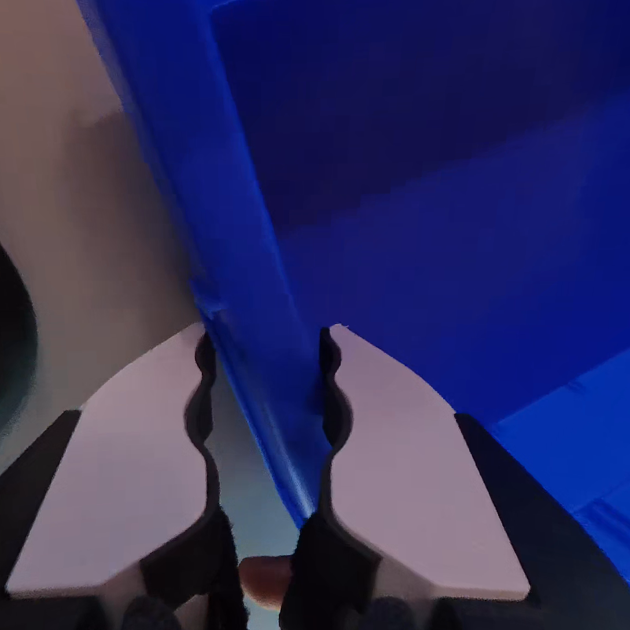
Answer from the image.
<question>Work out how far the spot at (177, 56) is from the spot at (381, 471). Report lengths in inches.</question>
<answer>3.1</answer>
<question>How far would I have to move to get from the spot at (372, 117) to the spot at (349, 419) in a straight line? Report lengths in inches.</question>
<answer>3.9</answer>
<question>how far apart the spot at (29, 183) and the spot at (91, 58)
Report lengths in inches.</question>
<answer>1.3</answer>
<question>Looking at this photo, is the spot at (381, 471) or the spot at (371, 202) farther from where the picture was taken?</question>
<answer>spot at (371, 202)</answer>
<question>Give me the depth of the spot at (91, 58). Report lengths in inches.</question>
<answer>4.5</answer>
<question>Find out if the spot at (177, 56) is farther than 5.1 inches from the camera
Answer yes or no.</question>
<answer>No.</answer>
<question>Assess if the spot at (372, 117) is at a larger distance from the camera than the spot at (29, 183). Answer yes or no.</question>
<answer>Yes.</answer>
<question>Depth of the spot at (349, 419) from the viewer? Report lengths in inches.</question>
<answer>3.6</answer>
